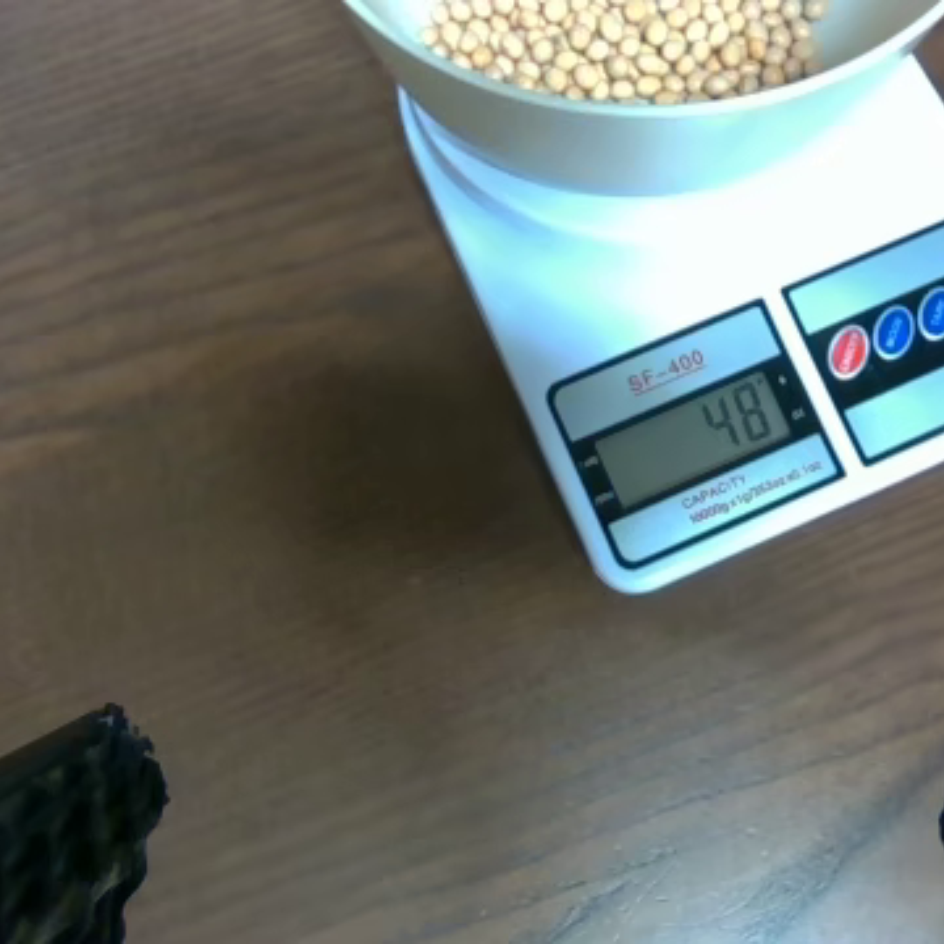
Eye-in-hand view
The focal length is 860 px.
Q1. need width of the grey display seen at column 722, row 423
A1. Close to 20 mm.

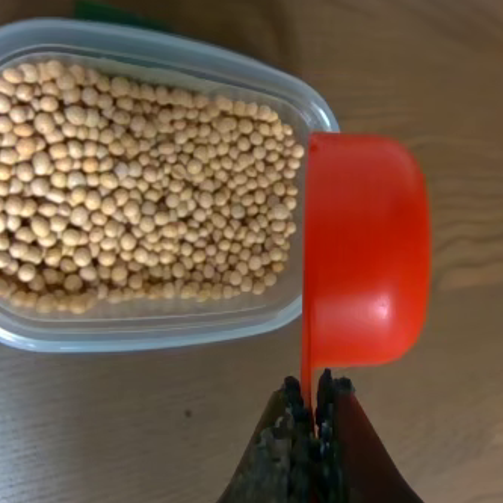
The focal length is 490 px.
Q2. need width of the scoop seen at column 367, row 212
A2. Close to 27 mm.

